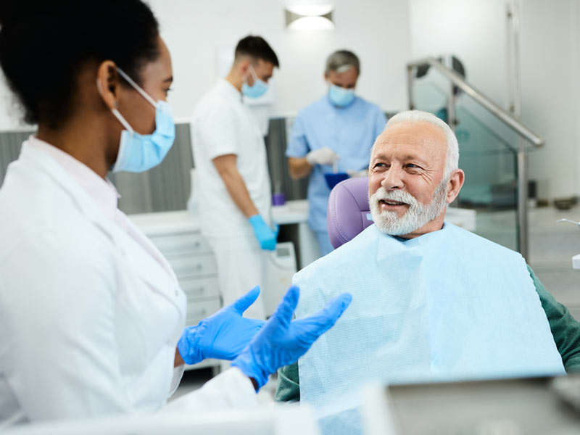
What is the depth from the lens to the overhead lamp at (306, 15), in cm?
333.6
